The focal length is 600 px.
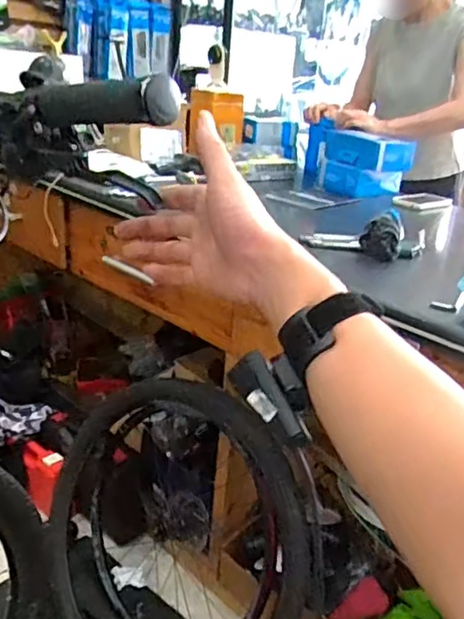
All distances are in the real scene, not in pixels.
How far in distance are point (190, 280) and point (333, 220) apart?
40.67 inches

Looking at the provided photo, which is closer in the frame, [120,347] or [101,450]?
[101,450]

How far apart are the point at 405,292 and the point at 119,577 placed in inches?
37.58

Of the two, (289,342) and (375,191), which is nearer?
(289,342)

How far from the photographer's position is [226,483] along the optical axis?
1.309 meters

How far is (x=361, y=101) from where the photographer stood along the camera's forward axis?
6.825ft

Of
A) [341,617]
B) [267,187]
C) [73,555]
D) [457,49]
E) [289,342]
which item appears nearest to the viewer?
[289,342]

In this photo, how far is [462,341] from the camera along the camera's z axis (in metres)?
0.803

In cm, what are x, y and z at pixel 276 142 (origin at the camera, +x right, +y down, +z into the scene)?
(13.0, -47.8, 178.9)

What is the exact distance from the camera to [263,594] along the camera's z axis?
119.1cm

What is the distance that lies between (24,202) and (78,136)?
42.59 inches

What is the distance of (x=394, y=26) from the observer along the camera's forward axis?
1.862 metres

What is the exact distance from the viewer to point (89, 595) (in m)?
1.355

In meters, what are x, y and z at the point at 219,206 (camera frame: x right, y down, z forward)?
(-0.009, -0.072, 0.434)

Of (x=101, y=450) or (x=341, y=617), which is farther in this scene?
(x=101, y=450)

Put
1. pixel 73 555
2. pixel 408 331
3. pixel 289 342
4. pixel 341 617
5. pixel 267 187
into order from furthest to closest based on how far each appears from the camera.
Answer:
pixel 267 187 > pixel 73 555 > pixel 341 617 > pixel 408 331 > pixel 289 342

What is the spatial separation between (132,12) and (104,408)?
4.355ft

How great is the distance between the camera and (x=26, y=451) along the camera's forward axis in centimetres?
160.5

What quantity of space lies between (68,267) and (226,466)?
0.638 m

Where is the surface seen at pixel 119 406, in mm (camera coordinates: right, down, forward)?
(-275, 238, 1479)

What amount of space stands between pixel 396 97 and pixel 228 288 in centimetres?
166.7

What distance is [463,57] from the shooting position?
167.9 centimetres

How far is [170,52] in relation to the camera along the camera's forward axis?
7.506ft
